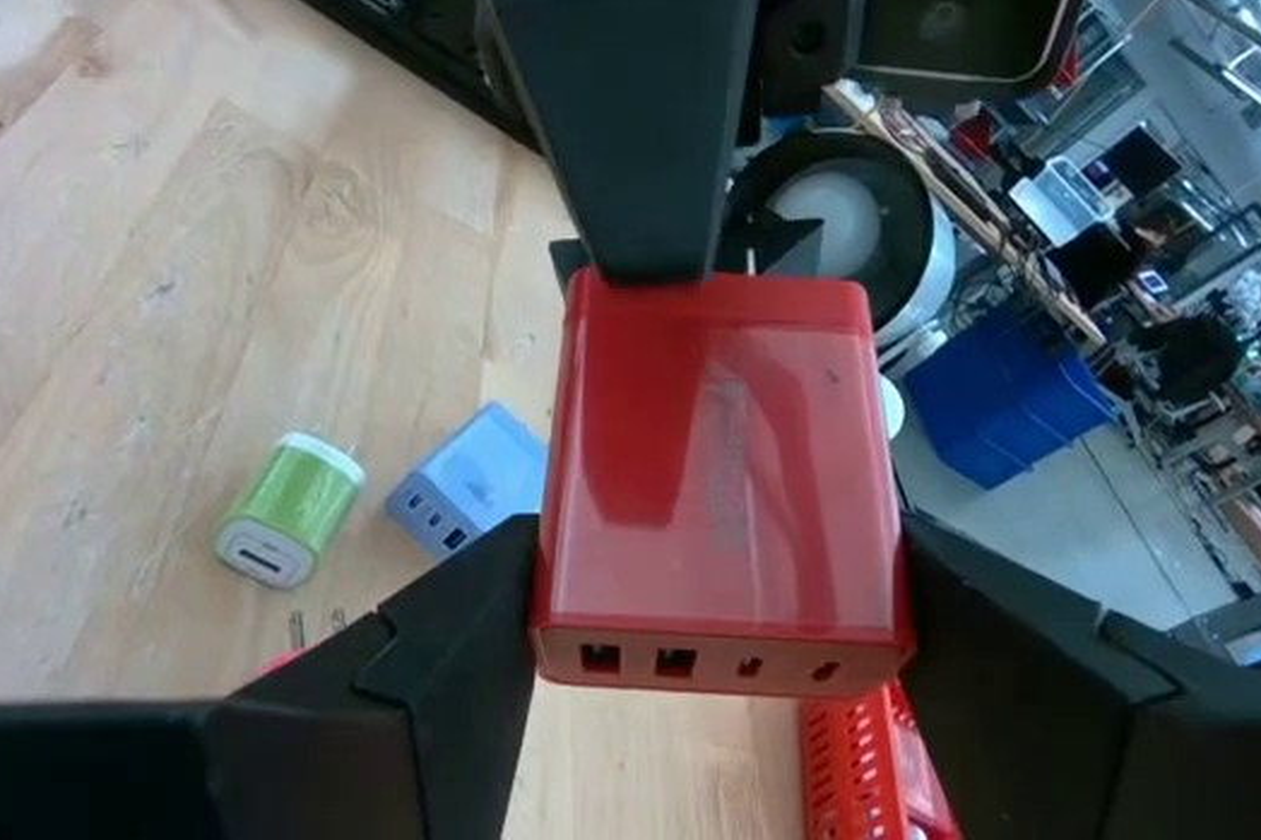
**Question:** If this image were projected onto a thin translucent screen, which side of the blue block at (475, 482) would the red charger at (720, 578) seem to be on, right or left, to someone standing beside the projector?
Options: left | right
**Answer:** right

**Question:** Would the red charger at (720, 578) have to shift right in the image to move horizontally toward the blue block at (475, 482)?
Options: no | yes
**Answer:** no

